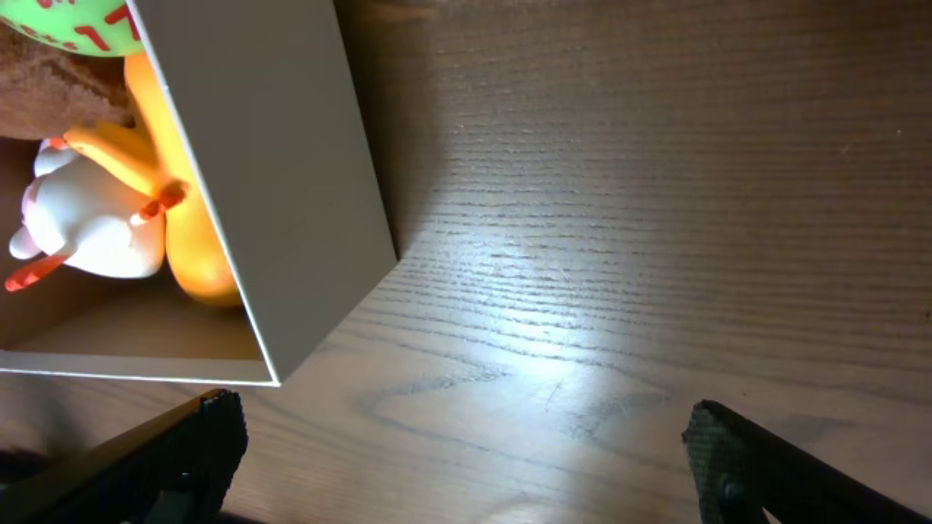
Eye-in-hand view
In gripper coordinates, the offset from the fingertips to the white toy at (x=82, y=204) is 15 centimeters left, 1 centimeter up and 11 centimeters forward.
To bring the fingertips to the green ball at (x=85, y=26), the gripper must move 11 centimeters left, 8 centimeters up and 8 centimeters forward.
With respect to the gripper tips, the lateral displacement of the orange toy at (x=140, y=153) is 13 centimeters left.
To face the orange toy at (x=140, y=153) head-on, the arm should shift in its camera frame up.
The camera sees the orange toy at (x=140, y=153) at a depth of 18 centimeters.
